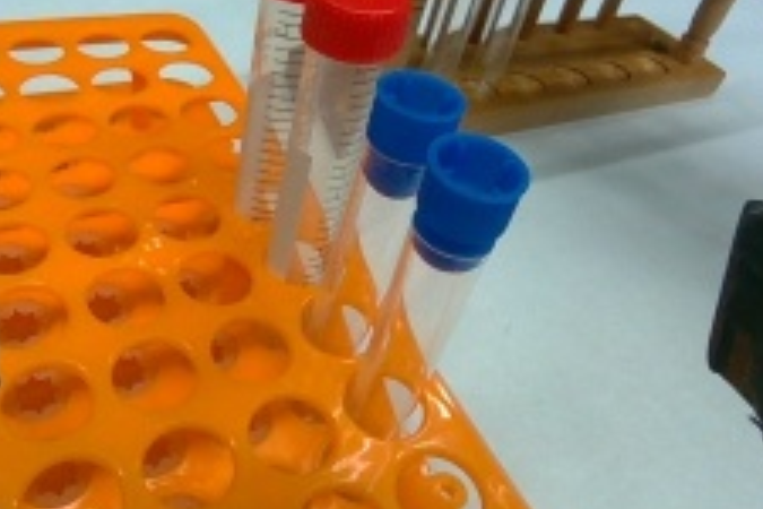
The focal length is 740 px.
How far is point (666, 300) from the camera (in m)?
0.275
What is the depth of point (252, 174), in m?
0.192
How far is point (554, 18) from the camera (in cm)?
44.6
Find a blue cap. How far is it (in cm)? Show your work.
Location: (479, 174)
Opposite edges: (458, 254), (485, 135)
Size in the image = √((485 − 458)² + (254 − 135)²) = 122 px
Actual size ≈ 2.0 cm
Depth = focal length × actual size / size in the image = 740 × 2.0 / 122 = 12.1 cm
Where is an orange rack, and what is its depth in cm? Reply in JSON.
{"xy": [164, 476], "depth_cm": 14.6}
